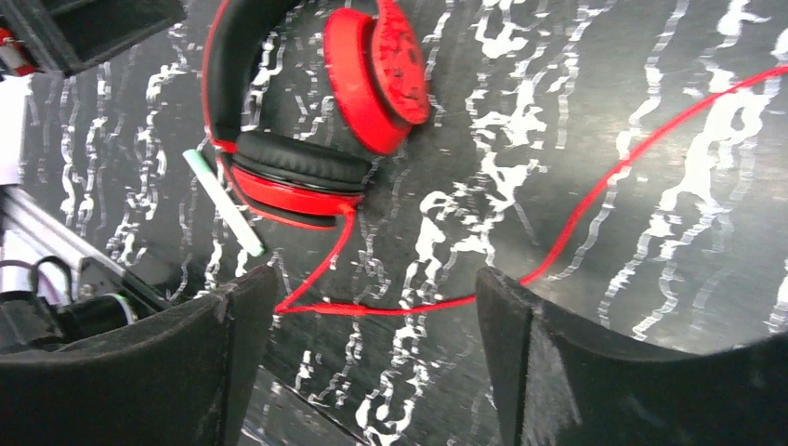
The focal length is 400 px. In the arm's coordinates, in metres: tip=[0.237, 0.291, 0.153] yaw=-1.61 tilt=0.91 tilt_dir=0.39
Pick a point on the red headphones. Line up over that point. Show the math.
Red headphones: pixel (296, 180)
Going straight down, the gripper lands at: (477, 239)
Offset right in the image ~ -0.087 m
Offset up in the image ~ 0.038 m
Image right, in the arm's axes = (cos(yaw), sin(yaw)) = (cos(-1.61), sin(-1.61)) = (-0.039, -0.999)
Image up, in the arm's axes = (-sin(yaw), cos(yaw)) = (0.999, -0.039)
Move = offset right * image right + offset up * image up = -0.087 * (-0.039, -0.999) + 0.038 * (0.999, -0.039) = (0.041, 0.085) m
Target = tip + move = (0.237, 0.291) + (0.041, 0.085) = (0.278, 0.376) m
Distance to move = sqrt(0.041**2 + 0.085**2) = 0.094 m
Lined up before moving (within 0.02 m)? 0.094 >= 0.02, so no
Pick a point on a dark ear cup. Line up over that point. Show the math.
Dark ear cup: pixel (271, 155)
Going straight down, the gripper lands at: (477, 239)
Offset right in the image ~ -0.098 m
Offset up in the image ~ 0.053 m
Image right, in the arm's axes = (cos(yaw), sin(yaw)) = (cos(-1.61), sin(-1.61)) = (-0.039, -0.999)
Image up, in the arm's axes = (-sin(yaw), cos(yaw)) = (0.999, -0.039)
Move = offset right * image right + offset up * image up = -0.098 * (-0.039, -0.999) + 0.053 * (0.999, -0.039) = (0.057, 0.096) m
Target = tip + move = (0.237, 0.291) + (0.057, 0.096) = (0.294, 0.387) m
Distance to move = sqrt(0.057**2 + 0.096**2) = 0.112 m
Lined up before moving (within 0.02 m)? 0.112 >= 0.02, so no
